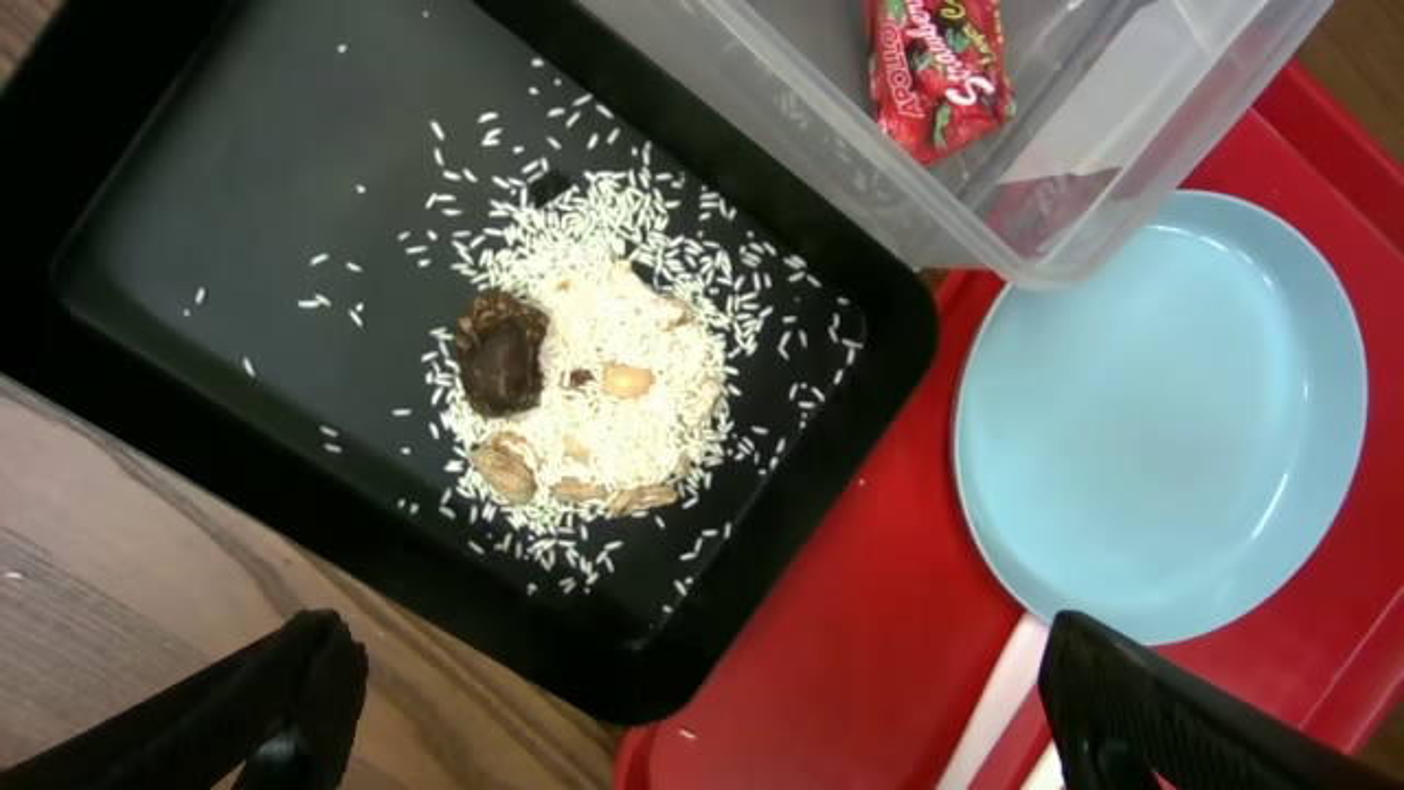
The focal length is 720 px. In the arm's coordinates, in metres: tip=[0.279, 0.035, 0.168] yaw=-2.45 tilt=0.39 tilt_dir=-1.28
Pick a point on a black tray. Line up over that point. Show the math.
Black tray: at (220, 242)
Going straight down, the gripper lands at: (628, 442)
Offset right in the picture ~ -0.139 m
Offset up in the picture ~ 0.071 m
Picture right, in the arm's axes = (cos(yaw), sin(yaw)) = (cos(-2.45), sin(-2.45)) = (-0.770, -0.638)
Picture up, in the arm's axes = (-sin(yaw), cos(yaw)) = (0.638, -0.770)
Move = offset right * picture right + offset up * picture up = -0.139 * (-0.770, -0.638) + 0.071 * (0.638, -0.770) = (0.152, 0.034) m
Goal = tip + move = (0.279, 0.035) + (0.152, 0.034) = (0.431, 0.069) m
Distance to move = sqrt(0.152**2 + 0.034**2) = 0.156 m
Lined up already (within 0.02 m)? 0.156 >= 0.02, so no
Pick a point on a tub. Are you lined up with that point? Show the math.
Tub: at (1097, 220)
Going straight down, the gripper lands at: (628, 442)
Offset right in the picture ~ 0.119 m
Offset up in the picture ~ 0.072 m
Picture right, in the arm's axes = (cos(yaw), sin(yaw)) = (cos(-2.45), sin(-2.45)) = (-0.770, -0.638)
Picture up, in the arm's axes = (-sin(yaw), cos(yaw)) = (0.638, -0.770)
Move = offset right * picture right + offset up * picture up = 0.119 * (-0.770, -0.638) + 0.072 * (0.638, -0.770) = (-0.046, -0.131) m
Goal = tip + move = (0.279, 0.035) + (-0.046, -0.131) = (0.233, -0.096) m
Distance to move = sqrt((-0.046)**2 + (-0.131)**2) = 0.139 m
Lined up (within 0.02 m)? 0.139 >= 0.02, so no
